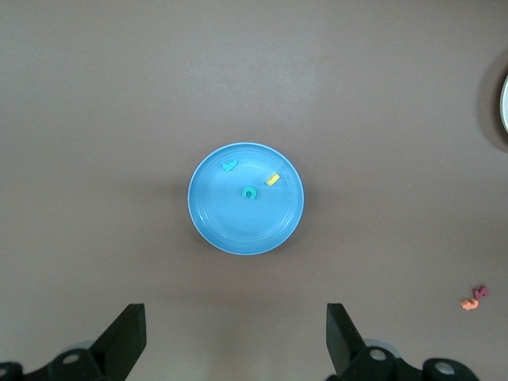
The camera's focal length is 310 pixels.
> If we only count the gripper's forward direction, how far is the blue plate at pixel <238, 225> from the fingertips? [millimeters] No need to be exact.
390 mm.
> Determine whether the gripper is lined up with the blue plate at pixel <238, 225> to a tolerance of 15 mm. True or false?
False.
